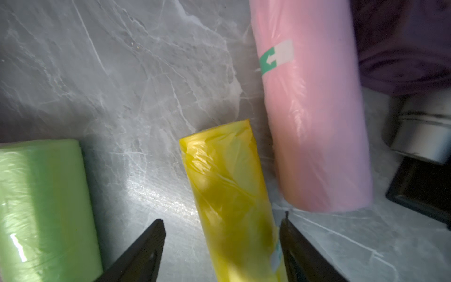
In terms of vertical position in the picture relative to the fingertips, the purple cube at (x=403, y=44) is further up.
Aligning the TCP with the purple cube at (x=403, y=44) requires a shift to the right.
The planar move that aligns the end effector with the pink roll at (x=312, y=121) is 47 millimeters to the right and 58 millimeters up.
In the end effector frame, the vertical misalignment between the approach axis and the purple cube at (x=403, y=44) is 92 millimeters up.
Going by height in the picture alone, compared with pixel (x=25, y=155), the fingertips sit lower.
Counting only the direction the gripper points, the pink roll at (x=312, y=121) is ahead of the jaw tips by 15 millimeters.
